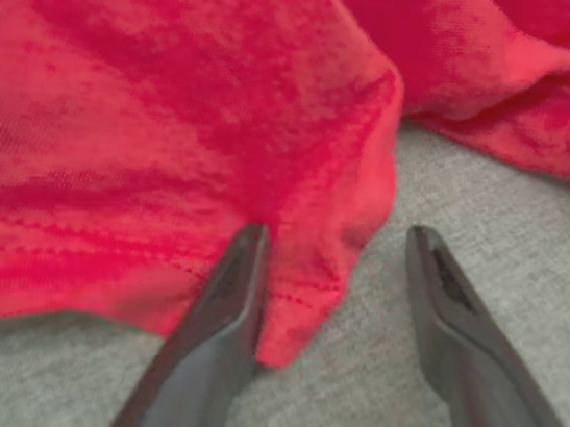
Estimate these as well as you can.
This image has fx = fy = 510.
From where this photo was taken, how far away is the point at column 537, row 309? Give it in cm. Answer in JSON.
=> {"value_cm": 10.0}
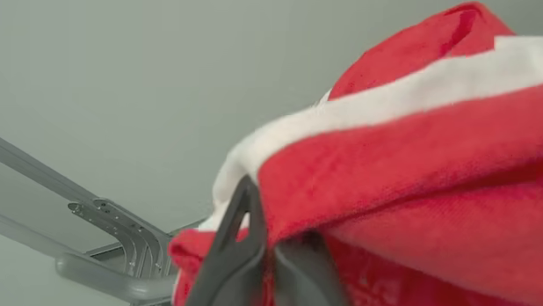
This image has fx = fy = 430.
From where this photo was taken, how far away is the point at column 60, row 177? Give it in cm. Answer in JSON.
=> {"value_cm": 72.0}
